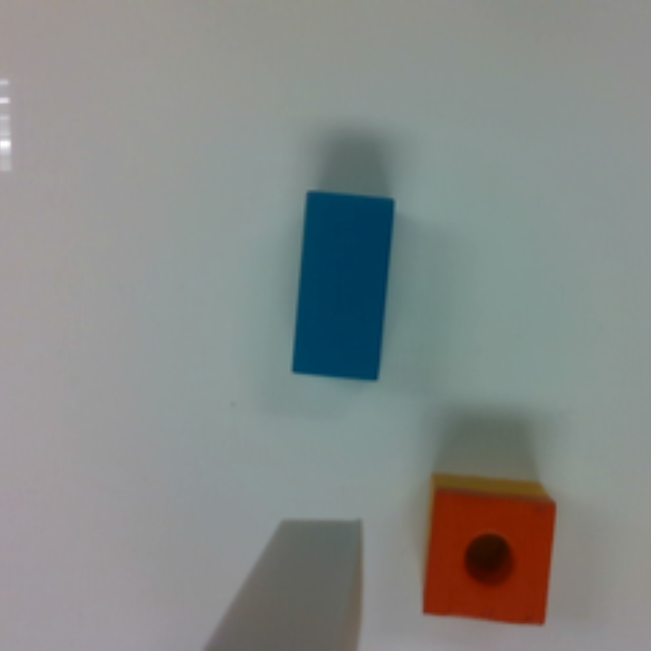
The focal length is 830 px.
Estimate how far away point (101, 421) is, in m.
0.300
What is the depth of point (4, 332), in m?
0.299
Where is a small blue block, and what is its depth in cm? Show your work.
Position in the image: (348, 226)
Opposite edges: (334, 376), (351, 195)
Size in pixels = √((351 − 334)² + (376 − 195)²) = 182 px
True size ≈ 6.0 cm
Distance = focal length × true size ÷ size in pixels = 830 × 6.0 ÷ 182 = 27.4 cm
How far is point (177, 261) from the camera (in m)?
0.299
